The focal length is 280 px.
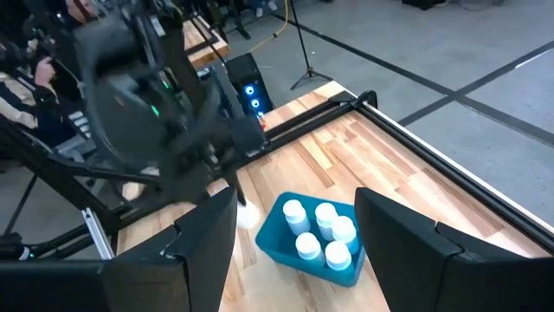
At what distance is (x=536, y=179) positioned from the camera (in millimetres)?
1383

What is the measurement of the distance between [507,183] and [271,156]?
53.45 inches

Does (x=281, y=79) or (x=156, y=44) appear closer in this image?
(x=156, y=44)

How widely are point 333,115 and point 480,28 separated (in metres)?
2.63

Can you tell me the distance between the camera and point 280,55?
348.0 centimetres

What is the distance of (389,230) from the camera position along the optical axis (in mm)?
82

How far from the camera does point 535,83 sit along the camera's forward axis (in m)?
1.84

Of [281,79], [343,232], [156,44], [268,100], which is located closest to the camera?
[156,44]

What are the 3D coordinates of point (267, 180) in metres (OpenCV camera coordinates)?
(-0.019, 0.066, 0.707)

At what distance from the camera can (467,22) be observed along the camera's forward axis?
267.0cm

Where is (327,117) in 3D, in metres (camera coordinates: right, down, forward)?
(0.147, -0.104, 0.799)

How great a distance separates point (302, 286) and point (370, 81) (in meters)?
2.30

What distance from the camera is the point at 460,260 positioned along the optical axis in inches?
2.27

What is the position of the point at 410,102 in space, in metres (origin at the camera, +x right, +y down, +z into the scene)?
(1.006, -0.384, 2.089)

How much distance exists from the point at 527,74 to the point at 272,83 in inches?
82.29

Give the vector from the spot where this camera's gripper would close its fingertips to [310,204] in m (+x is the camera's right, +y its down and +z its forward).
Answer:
(0.057, 0.079, 0.436)

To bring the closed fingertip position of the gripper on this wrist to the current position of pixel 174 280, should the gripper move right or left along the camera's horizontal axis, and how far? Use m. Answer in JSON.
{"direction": "left", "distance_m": 0.029}

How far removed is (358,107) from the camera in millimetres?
789

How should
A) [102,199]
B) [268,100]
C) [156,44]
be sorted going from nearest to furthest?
[156,44] < [102,199] < [268,100]

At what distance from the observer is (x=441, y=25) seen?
2788 millimetres

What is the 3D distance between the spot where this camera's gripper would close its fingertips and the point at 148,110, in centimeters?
19.7

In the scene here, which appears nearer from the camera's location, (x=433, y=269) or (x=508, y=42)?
(x=433, y=269)

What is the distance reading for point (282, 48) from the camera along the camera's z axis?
11.804 ft

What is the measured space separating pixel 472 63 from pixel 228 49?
6.270ft

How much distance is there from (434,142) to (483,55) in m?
1.09

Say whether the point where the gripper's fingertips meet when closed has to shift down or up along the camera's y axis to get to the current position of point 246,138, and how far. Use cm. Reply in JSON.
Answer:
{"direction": "up", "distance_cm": 3.8}

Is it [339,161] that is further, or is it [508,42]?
[508,42]
